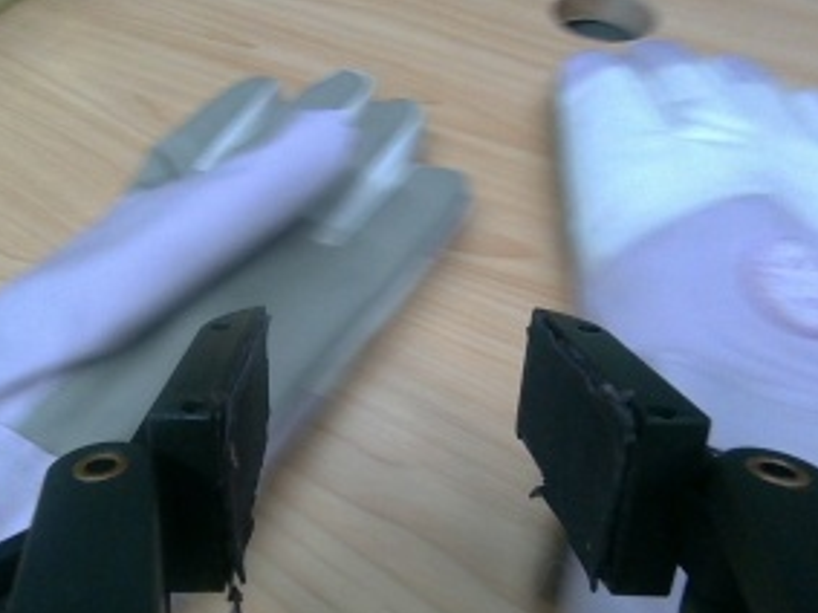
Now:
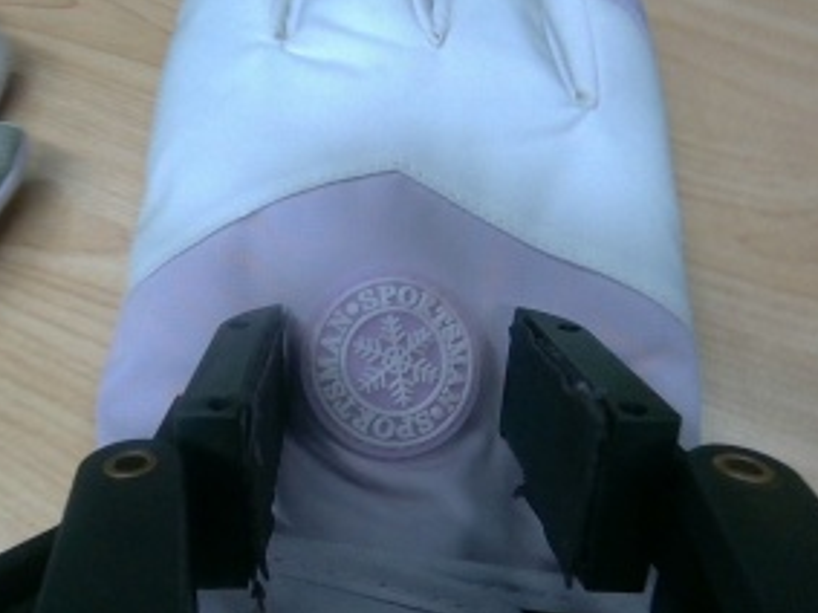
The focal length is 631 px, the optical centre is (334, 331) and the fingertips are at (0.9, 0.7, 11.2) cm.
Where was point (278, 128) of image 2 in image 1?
[684, 173]
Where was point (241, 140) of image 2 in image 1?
[659, 184]
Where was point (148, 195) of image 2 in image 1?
[594, 214]
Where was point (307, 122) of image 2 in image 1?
[703, 177]
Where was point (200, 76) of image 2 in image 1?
[613, 149]
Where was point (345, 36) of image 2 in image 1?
[708, 128]
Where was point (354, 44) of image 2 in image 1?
[717, 132]
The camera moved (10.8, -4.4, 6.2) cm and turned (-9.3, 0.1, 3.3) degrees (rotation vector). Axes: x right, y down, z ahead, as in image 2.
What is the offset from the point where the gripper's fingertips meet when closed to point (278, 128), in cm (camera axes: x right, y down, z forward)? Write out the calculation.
Match in image 1: (684, 173)
Lens distortion: small
Corrected for the turn = (684, 173) rotated by (9.3, -0.1, -3.3) degrees = (690, 37)
Parallax in x = 690 - 278 = 412 px
Pixels from centre = 690 - 334 = 356 px
Depth = (focal length * move right - pixels from centre * move ahead) / parallax = (631 * 10.8 - 356 * 6.2) / 412 = (6814.8 - 2207.2) / 412 = 4607.6 / 412 = 11.2 cm
Right of the camera = (x - centre x) * depth / focal length = (278 - 334) * 11.2 / 631 = -1.0 cm
Down from the camera = (y - centre y) * depth / focal length = (128 - 331) * 11.2 / 631 = -3.6 cm
From the fingertips = (right, down, depth) - fingertips = (-1.0, -3.6, 11.2) - (0.9, 0.7, 11.2) = (-1.9, -4.3, 0.0) cm
Between the fingers? no
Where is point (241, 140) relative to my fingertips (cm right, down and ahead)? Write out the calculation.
Match in image 1: (659, 184)
Lens distortion: small
Corrected for the turn = (659, 184) rotated by (9.3, -0.1, -3.3) degrees = (663, 51)
Parallax in x = 663 - 241 = 422 px
Pixels from centre = 663 - 334 = 329 px
Depth = (focal length * move right - pixels from centre * move ahead) / parallax = (631 * 10.8 - 329 * 6.2) / 422 = (6814.8 - 2039.8) / 422 = 4775 / 422 = 11.3 cm
Right of the camera = (x - centre x) * depth / focal length = (241 - 334) * 11.3 / 631 = -1.7 cm
Down from the camera = (y - centre y) * depth / focal length = (140 - 331) * 11.3 / 631 = -3.4 cm
From the fingertips = (right, down, depth) - fingertips = (-1.7, -3.4, 11.3) - (0.9, 0.7, 11.2) = (-2.6, -4.1, 0.1) cm
Between the fingers? no
